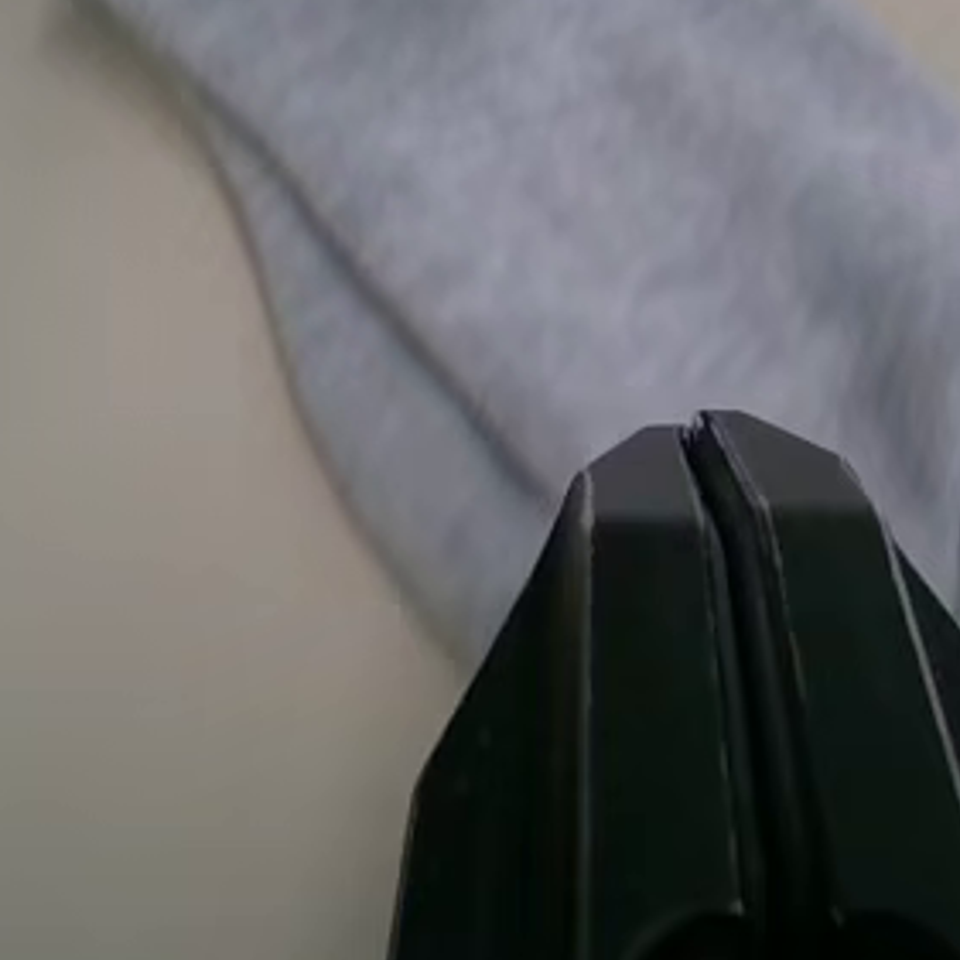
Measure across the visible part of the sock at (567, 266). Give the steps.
Real span ≈ 8.5 cm
Edges: (316, 432), (896, 52)
Apparent span = √((896 - 316)² + (432 - 52)²) = 693 px
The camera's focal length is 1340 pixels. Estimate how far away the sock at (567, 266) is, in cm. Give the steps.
Depth = focal length · real span / apparent span = 1340 · 8.5 / 693 = 16.4 cm
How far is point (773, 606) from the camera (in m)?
0.07
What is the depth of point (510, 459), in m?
0.14
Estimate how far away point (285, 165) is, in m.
0.17
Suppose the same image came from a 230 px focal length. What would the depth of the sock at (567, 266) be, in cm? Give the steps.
Depth = focal length · real span / apparent span = 230 · 8.5 / 693 = 2.8 cm
